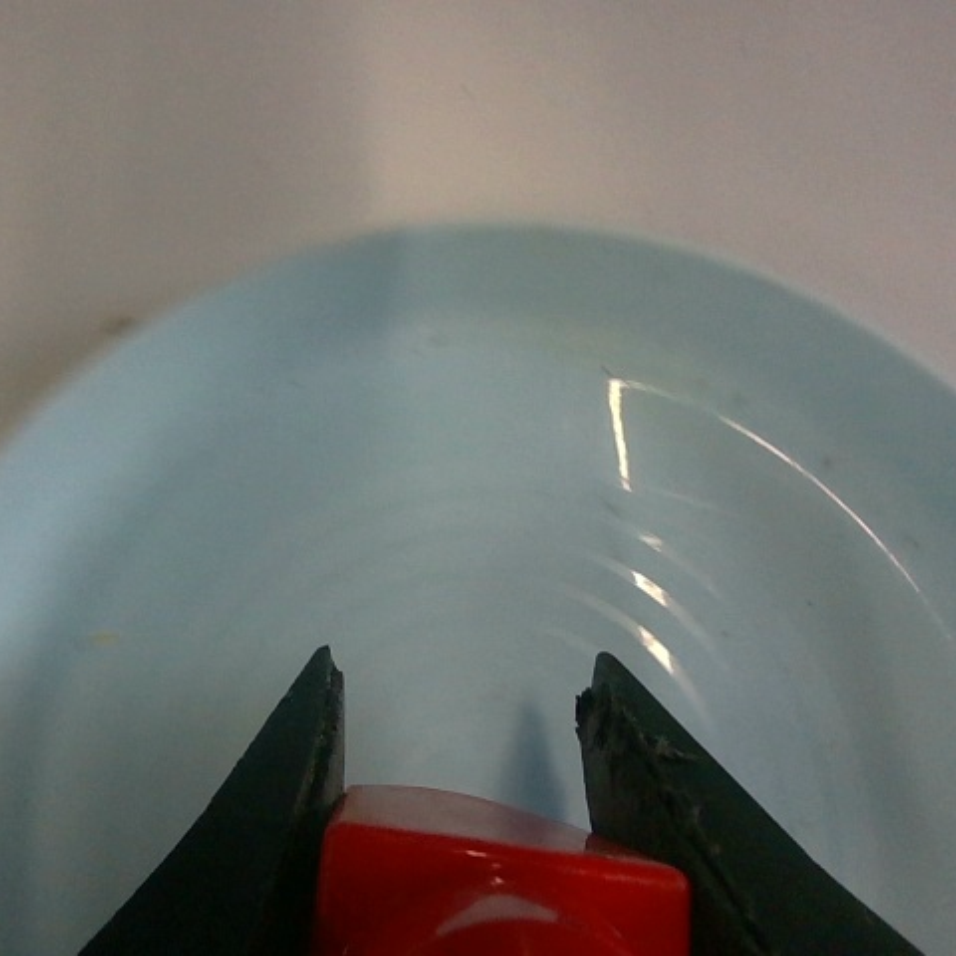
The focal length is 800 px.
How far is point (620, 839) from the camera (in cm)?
8.5
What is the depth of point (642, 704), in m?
0.09
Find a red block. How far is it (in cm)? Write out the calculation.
Position in the image: (429, 871)
Edge pixels: (321, 871), (678, 871)
Span in the image = 678 - 321 = 357 px
Real span ≈ 3.1 cm
Depth = focal length · real span / span in the image = 800 · 3.1 / 357 = 6.9 cm
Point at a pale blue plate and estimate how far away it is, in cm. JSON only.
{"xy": [475, 459], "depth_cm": 14.9}
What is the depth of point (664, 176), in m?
0.18
